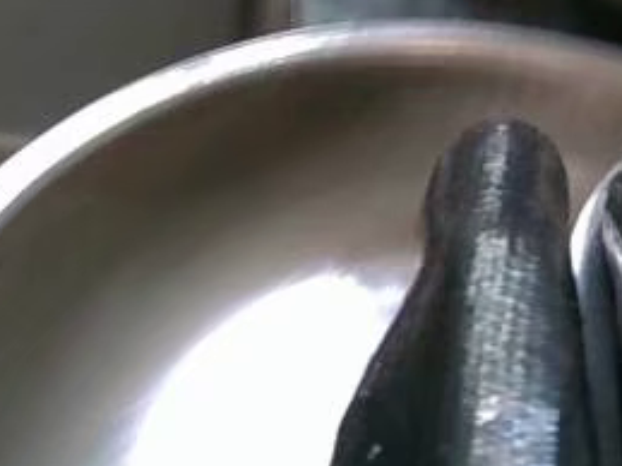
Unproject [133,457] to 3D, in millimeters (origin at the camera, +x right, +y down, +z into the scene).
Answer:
(-24, 30, 140)

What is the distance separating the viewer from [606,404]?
7.2 centimetres

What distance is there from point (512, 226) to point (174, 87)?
0.095 m

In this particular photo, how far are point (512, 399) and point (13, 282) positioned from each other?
0.093 metres

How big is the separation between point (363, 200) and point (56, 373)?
0.060 metres

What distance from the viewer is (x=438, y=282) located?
0.237ft

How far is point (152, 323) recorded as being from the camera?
152 mm

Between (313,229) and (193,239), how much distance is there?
0.068 feet

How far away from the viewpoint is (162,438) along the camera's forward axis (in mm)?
143

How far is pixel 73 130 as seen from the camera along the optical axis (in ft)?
0.490

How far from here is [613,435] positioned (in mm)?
71

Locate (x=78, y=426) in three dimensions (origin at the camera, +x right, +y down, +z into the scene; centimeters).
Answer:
(-3.1, 2.6, 13.9)

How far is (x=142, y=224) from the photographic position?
155mm

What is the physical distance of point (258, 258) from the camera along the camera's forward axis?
0.163 meters

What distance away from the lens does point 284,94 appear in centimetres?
17.0

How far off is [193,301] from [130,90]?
3.5cm

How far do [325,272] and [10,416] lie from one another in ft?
0.176

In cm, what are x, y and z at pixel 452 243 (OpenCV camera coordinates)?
(1.1, 0.1, 7.7)
